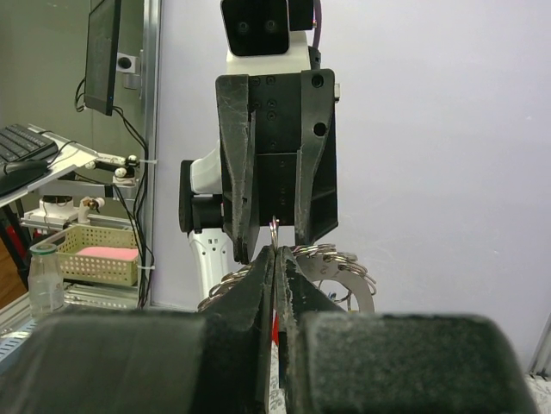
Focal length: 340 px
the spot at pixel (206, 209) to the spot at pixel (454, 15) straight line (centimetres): 62.1
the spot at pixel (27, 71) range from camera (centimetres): 238.3
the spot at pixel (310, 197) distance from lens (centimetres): 17.7
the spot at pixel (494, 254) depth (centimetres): 79.2
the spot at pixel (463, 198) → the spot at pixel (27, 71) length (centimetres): 291.1
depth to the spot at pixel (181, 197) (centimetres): 57.1
